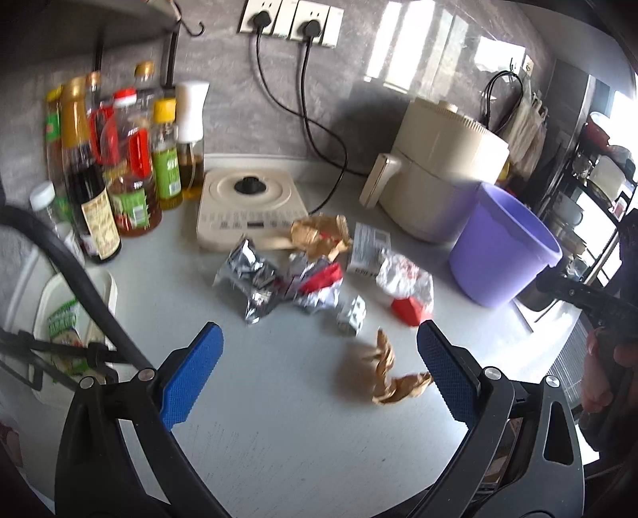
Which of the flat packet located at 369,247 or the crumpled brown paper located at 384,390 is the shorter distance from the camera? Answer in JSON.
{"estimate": "crumpled brown paper"}
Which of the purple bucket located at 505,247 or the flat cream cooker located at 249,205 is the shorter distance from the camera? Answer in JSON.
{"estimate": "purple bucket"}
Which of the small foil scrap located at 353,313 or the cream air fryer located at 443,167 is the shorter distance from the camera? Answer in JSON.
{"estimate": "small foil scrap"}
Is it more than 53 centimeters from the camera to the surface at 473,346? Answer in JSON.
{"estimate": false}
